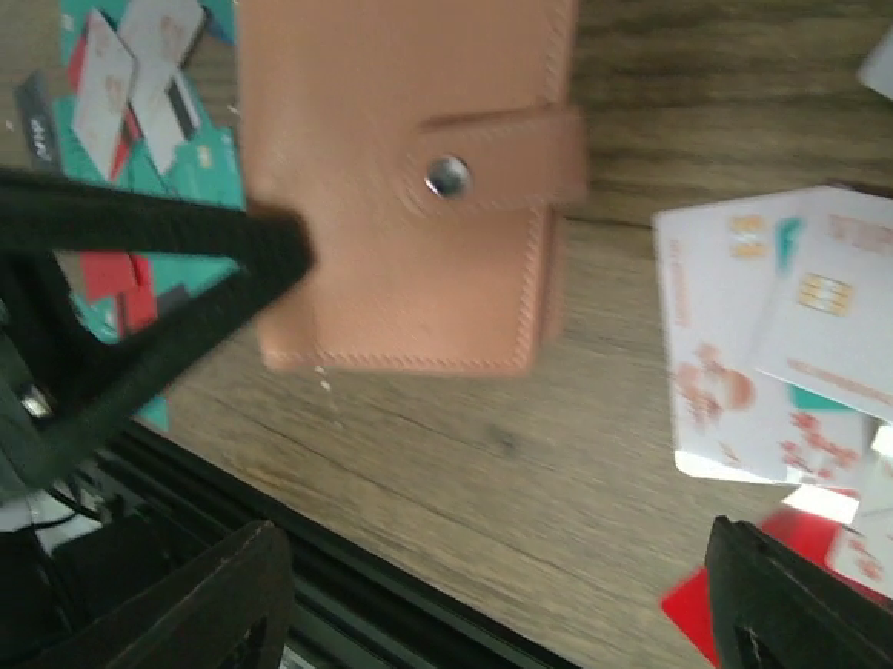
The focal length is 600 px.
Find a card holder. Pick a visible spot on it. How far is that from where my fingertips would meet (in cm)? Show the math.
Where the fingertips would meet: pixel (498, 558), depth ≈ 9.5 cm
Card holder: pixel (411, 125), depth ≈ 13.7 cm
Ahead = object depth - fingertip depth = 13.7 - 9.5 = 4.2 cm
Right of the fingertips ≈ -1.9 cm
Down from the fingertips ≈ -8.4 cm
Distance = √(ahead² + right² + down²) = √(4.2² + (-1.9)² + (-8.4)²) = 9.6 cm
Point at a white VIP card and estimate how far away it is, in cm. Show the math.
Position in the image: (108, 71)
Edge pixels: (93, 161), (113, 30)
Size in the image = √((113 - 93)² + (161 - 30)²) = 133 px
True size ≈ 8.5 cm
Distance = focal length · true size / size in the image = 600 · 8.5 / 133 = 38.3 cm
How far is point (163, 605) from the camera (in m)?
0.065
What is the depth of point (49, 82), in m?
0.407
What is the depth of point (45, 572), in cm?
36.7
